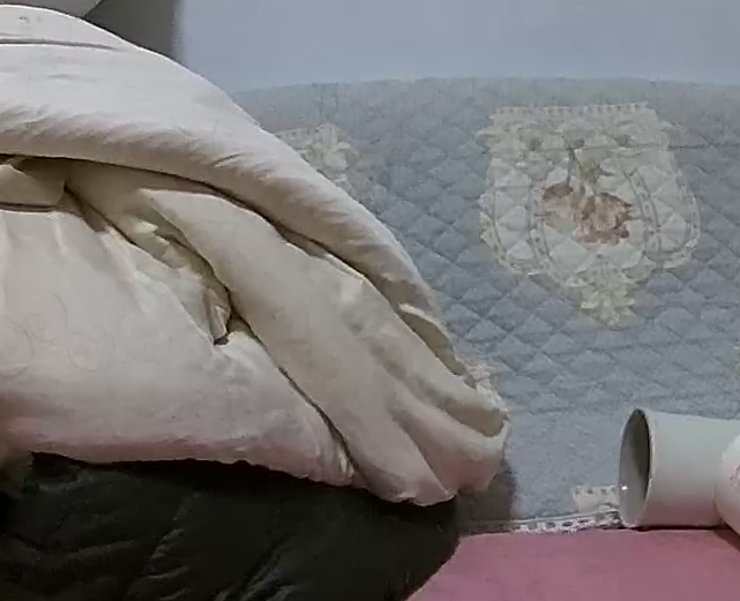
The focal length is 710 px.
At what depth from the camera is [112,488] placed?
0.271 meters

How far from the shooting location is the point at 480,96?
24.59 inches

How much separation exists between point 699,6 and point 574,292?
14.40 inches

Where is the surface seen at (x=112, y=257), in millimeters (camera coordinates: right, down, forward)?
(-123, -24, 325)

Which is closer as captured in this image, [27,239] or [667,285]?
[27,239]

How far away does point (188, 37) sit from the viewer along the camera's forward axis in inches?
28.55

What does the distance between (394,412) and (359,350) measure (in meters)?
0.038

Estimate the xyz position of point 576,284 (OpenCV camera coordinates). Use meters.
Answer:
(0.173, -0.016, 0.583)

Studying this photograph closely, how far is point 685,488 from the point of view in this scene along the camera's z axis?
1.314ft

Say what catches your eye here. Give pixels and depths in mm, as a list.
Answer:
- black jacket (209, 568): 281 mm

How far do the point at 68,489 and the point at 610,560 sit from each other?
296 millimetres

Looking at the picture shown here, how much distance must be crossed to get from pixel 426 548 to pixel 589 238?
0.328 m

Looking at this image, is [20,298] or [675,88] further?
[675,88]

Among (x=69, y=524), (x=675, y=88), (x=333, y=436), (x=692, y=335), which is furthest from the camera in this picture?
(x=675, y=88)

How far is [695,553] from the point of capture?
37.3 centimetres

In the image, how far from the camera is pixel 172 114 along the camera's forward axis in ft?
1.159

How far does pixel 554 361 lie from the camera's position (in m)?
0.568

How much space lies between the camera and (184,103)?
0.378m
